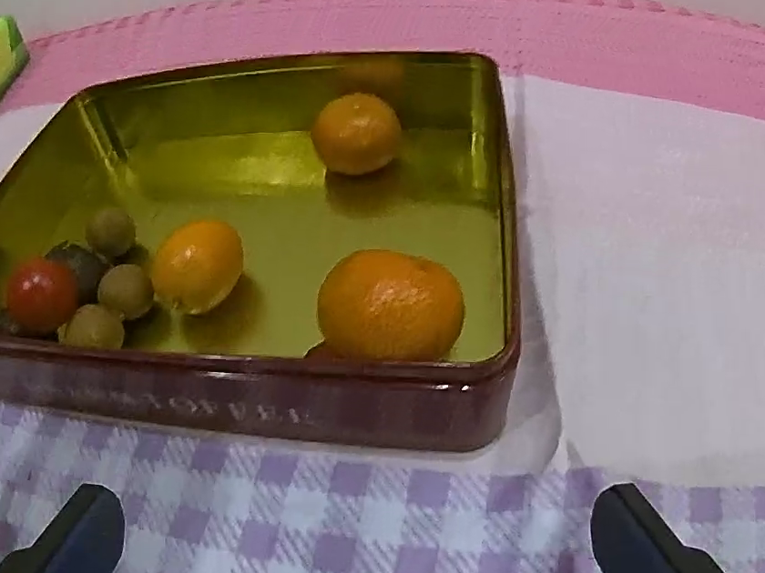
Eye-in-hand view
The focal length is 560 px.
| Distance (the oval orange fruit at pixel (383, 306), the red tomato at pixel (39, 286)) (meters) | 0.14 |
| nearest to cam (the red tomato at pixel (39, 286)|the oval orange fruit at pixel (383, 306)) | oval orange fruit |
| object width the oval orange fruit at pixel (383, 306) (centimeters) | 4 |
